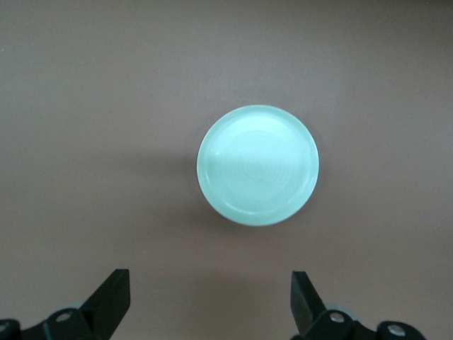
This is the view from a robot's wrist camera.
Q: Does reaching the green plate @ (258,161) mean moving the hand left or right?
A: Right.
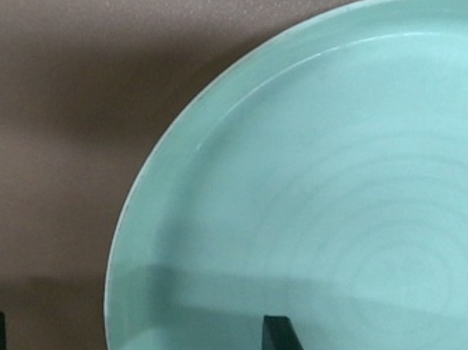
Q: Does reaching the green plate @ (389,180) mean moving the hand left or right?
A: Right.
